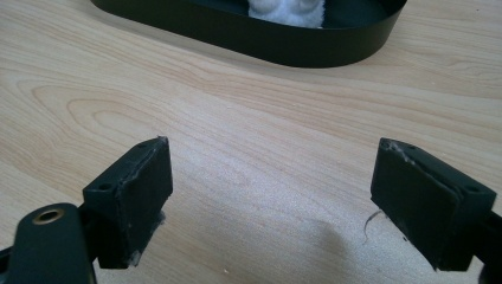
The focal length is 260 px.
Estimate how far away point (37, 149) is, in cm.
13.9
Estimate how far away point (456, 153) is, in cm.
14.2
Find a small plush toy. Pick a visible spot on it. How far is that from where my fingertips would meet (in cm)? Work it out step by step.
Where the fingertips would meet: at (270, 156), depth: about 11.2 cm
Small plush toy: at (298, 13), depth: about 16.3 cm
Ahead = object depth - fingertip depth = 16.3 - 11.2 = 5.1 cm
Right of the fingertips: about 2.2 cm
Down from the fingertips: about -8.8 cm
Straight-line distance = sqrt(ahead^2 + right^2 + down^2) = sqrt(5.1^2 + 2.2^2 + (-8.8)^2) = 10.4 cm
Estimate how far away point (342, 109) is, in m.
0.160
